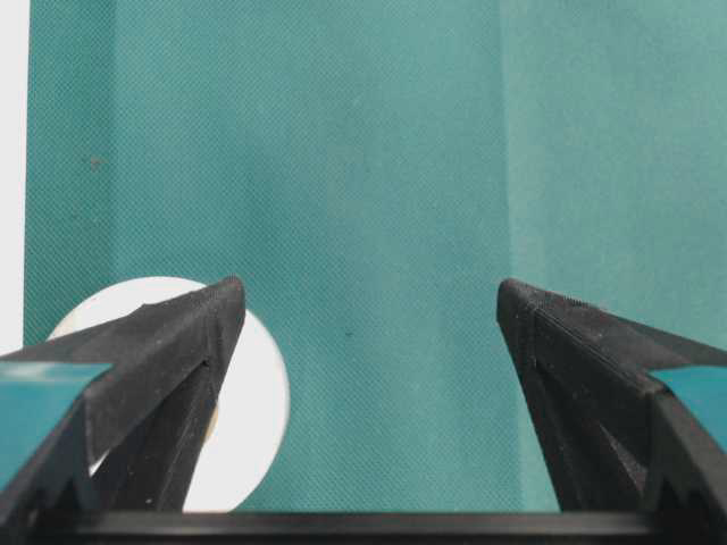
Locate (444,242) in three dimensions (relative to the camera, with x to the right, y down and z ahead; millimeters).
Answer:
(32, -8, 244)

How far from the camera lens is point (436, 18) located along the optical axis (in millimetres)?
253

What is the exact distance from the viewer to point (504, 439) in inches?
9.33

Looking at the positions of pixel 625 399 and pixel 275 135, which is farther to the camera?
pixel 275 135

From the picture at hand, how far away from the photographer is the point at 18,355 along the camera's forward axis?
111 mm

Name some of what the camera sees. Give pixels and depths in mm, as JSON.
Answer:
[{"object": "white tape", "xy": [244, 399], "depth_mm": 216}]

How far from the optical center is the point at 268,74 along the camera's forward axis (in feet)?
0.813

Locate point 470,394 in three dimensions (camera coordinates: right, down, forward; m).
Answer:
(0.039, 0.042, 0.238)

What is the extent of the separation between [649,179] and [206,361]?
6.97 inches

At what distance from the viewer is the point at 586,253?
246 millimetres

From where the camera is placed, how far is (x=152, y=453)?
131mm

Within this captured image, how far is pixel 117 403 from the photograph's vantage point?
0.103 metres

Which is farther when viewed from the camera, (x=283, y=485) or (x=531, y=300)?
(x=283, y=485)

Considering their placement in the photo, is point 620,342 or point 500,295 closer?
point 620,342

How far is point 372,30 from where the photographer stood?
252 mm

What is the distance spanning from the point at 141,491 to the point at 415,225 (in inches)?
5.61

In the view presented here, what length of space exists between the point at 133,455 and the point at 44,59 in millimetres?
167
